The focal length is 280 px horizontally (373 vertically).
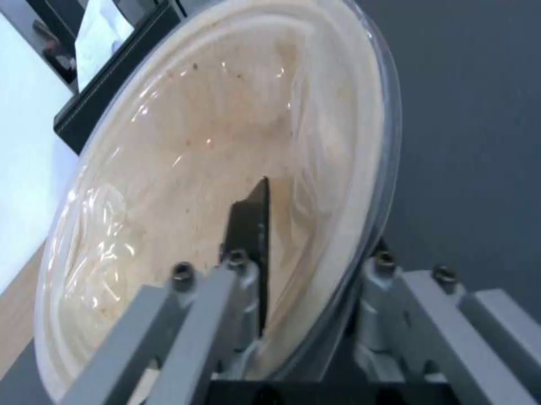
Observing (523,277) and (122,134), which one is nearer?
(523,277)

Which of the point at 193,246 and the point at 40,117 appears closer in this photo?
the point at 193,246

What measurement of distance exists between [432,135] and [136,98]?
0.203 m

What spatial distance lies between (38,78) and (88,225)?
1.476ft

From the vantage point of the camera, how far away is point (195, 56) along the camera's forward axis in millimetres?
177

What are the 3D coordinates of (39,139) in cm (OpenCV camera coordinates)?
(-41.5, -8.6, 48.9)

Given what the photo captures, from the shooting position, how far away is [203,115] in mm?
186

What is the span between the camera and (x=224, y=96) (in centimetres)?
17.9

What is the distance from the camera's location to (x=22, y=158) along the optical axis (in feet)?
1.577

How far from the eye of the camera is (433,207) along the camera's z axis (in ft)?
0.537

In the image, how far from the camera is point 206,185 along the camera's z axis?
0.616ft

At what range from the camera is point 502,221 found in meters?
0.140

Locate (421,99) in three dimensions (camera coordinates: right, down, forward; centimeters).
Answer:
(11.3, -5.8, 20.5)

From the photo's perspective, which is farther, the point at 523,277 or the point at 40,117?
the point at 40,117

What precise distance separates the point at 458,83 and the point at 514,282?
0.114 m

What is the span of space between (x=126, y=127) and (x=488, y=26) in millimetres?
265

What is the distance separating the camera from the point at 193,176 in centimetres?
19.0

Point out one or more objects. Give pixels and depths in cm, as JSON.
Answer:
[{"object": "bowl", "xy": [214, 169], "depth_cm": 18.8}]
